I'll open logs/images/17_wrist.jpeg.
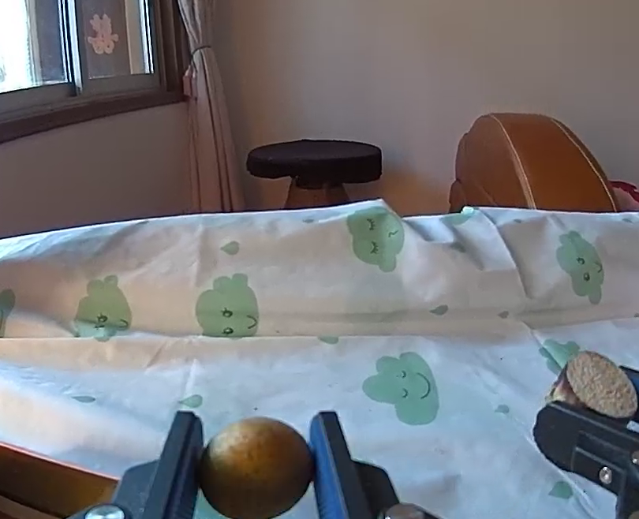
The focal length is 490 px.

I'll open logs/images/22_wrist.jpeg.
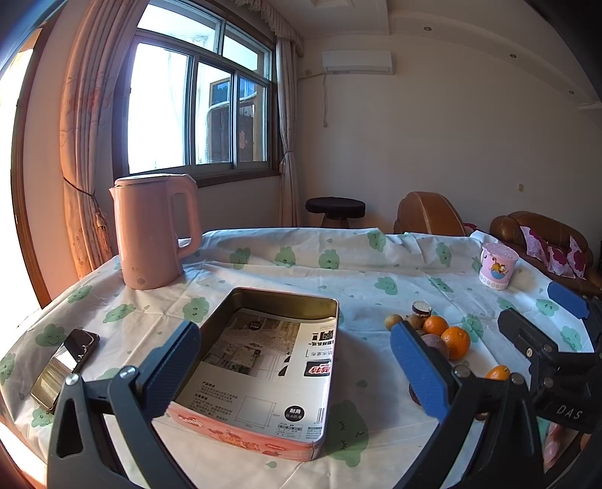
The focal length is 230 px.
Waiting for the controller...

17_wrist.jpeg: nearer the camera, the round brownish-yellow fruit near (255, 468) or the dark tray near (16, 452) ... The round brownish-yellow fruit.
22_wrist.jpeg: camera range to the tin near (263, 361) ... 249 millimeters.
